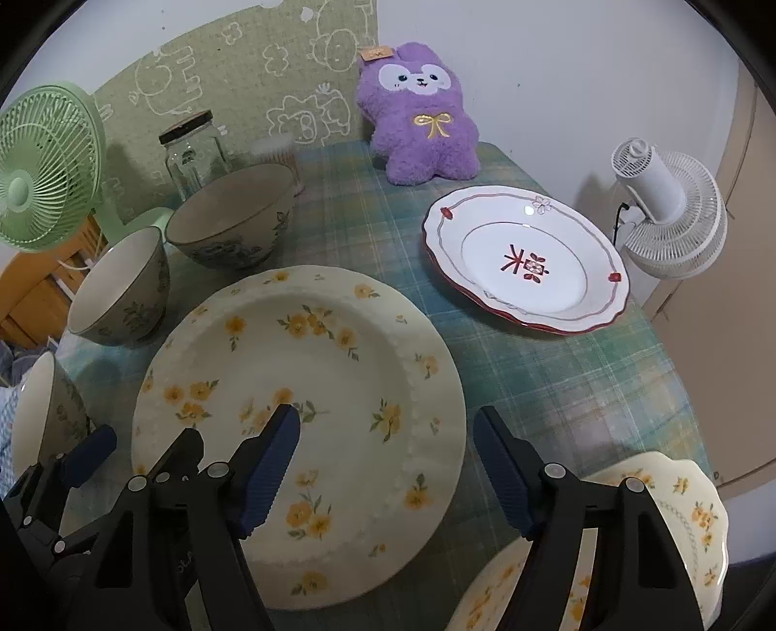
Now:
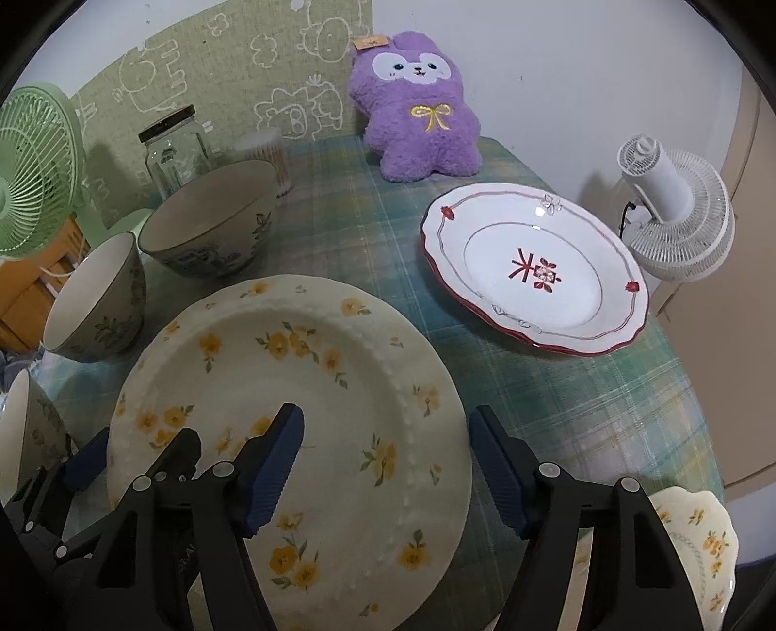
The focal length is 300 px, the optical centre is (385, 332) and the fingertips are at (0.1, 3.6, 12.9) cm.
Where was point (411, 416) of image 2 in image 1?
[414, 379]
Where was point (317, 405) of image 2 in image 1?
[331, 376]
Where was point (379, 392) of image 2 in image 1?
[386, 361]
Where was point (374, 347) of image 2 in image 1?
[382, 323]
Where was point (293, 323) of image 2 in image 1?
[311, 306]
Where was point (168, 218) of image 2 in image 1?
[192, 215]
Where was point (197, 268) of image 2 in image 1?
[222, 260]
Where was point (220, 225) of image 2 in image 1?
[246, 221]
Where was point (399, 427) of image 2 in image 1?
[403, 389]
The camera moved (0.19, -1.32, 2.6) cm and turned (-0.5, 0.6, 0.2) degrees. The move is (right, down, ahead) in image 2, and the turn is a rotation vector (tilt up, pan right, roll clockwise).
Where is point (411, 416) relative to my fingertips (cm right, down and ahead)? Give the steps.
In image 1: (414, 379)
Lens distortion: small
With the camera's turn undone = (414, 379) rotated by (0.5, -0.6, -0.2) degrees = (411, 376)
Disparity in y = 376 - 416 = -40 px
Pixels from centre = 376 - 332 = 44 px
Depth = (focal length × move down - pixels from centre × move ahead) / disparity = (300 × (-1.32) - 44 × 2.6) / (-40) = (-396 - 114.4) / (-40) = -510.4 / (-40) = 12.8 cm
Right of the camera = (x - centre x) × depth / focal length = (411 - 385) × 12.8 / 300 = 1.1 cm
Down from the camera = (y - centre y) × depth / focal length = (416 - 332) × 12.8 / 300 = 3.6 cm
Offset = (right, down, depth) - fingertips = (1.1, 3.6, 12.8) - (0.1, 3.6, 12.9) = (1.0, 0.0, -0.1) cm
Between the fingers? yes
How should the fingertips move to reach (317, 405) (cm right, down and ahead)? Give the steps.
In image 1: (331, 376)
Lens distortion: too large to triangulate
Depth by eye ≈ 15.0 cm
Right of the camera ≈ -3.5 cm
Down from the camera ≈ 3.8 cm
Offset = (right, down, depth) - fingertips = (-3.5, 3.8, 15.0) - (0.1, 3.6, 12.9) = (-3.6, 0.2, 2.1) cm
Between the fingers? no
